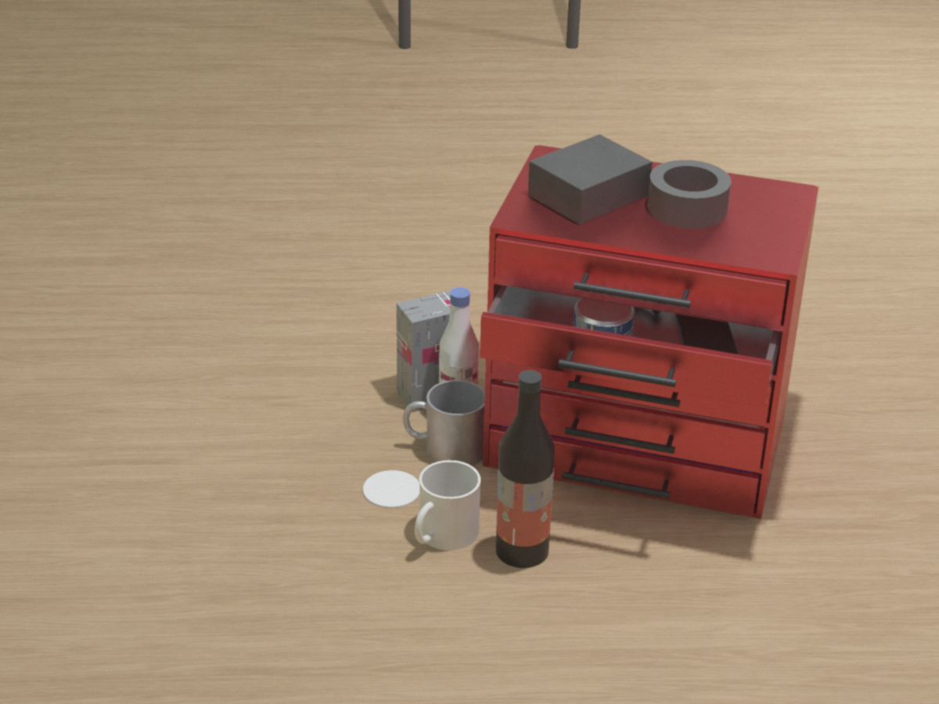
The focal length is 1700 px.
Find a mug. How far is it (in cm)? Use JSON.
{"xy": [452, 422], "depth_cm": 251.1}
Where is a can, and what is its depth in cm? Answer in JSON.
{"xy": [603, 317], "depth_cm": 238.0}
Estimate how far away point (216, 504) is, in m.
2.479
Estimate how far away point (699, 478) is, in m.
2.451
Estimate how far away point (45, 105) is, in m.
3.557
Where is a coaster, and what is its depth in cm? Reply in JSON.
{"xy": [391, 489], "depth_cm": 251.0}
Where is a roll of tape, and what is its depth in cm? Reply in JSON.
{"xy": [688, 194], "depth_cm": 232.1}
